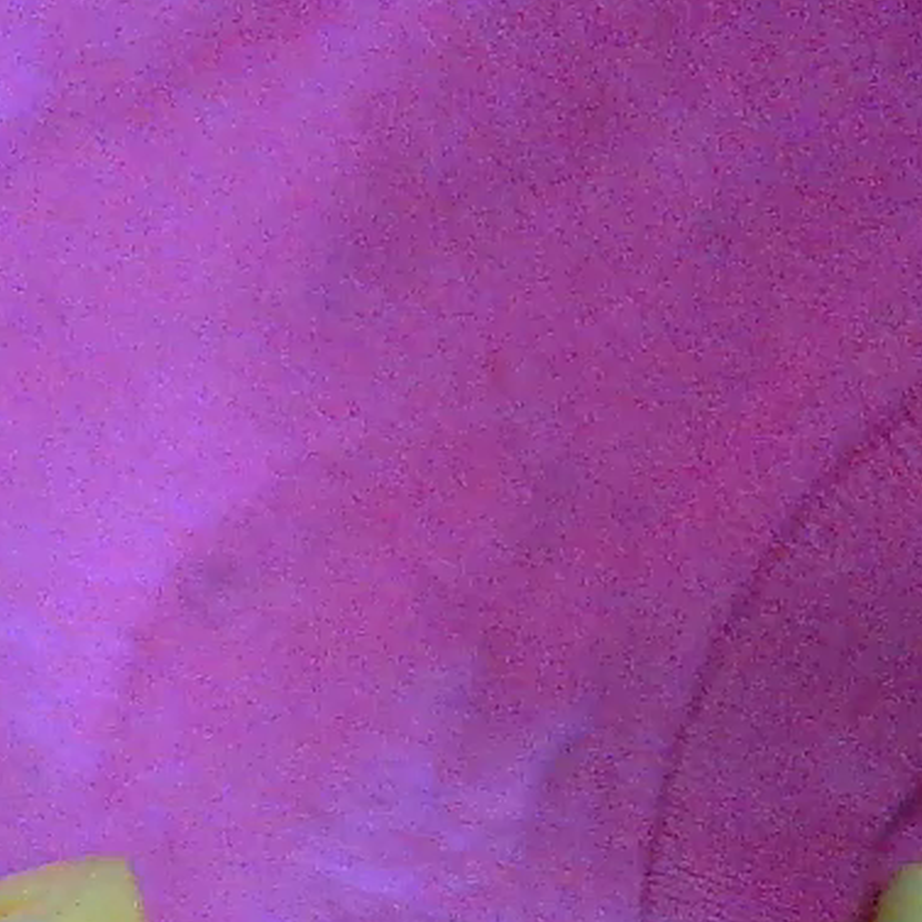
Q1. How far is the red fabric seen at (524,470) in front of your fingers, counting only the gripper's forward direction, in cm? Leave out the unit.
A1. 2.1

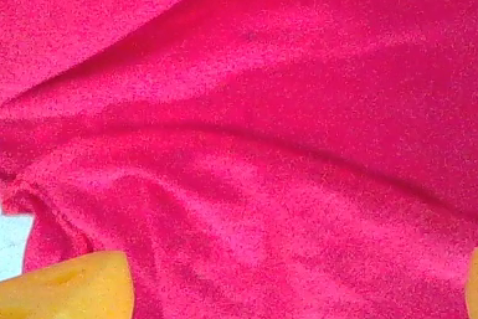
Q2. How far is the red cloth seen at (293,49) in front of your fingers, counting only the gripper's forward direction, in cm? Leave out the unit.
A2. 6.8

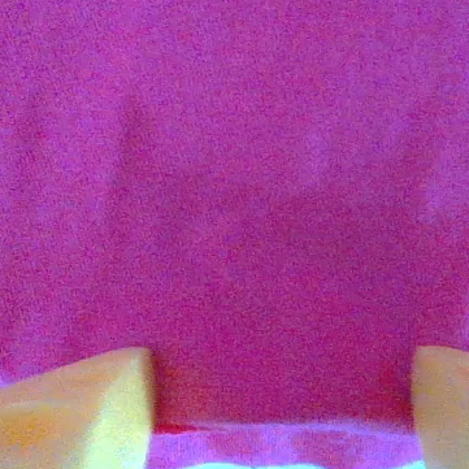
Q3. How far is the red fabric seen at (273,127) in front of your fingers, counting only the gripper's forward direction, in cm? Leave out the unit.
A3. 1.4

